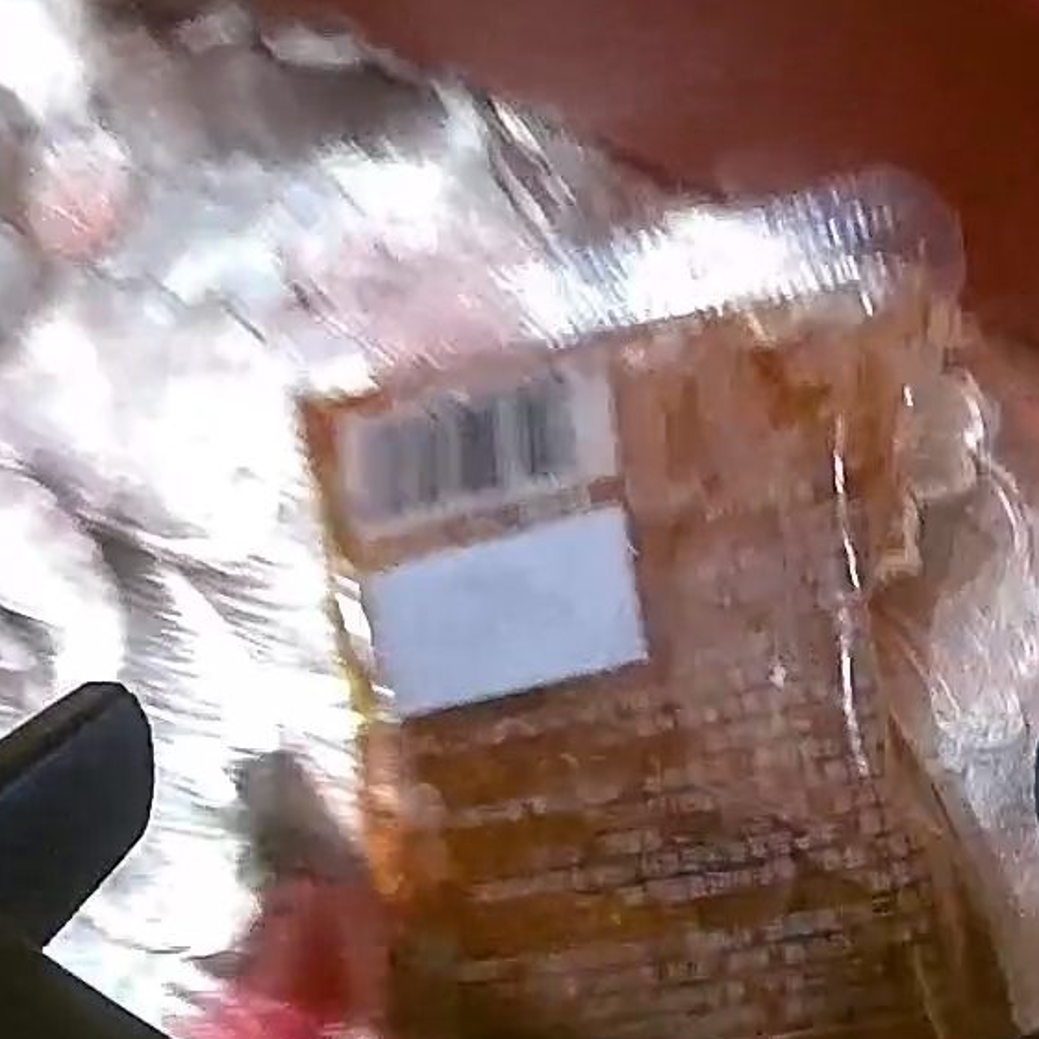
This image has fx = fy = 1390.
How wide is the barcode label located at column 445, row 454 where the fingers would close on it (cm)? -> 1.5 cm
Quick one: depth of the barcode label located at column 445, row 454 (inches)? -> 6.5 in
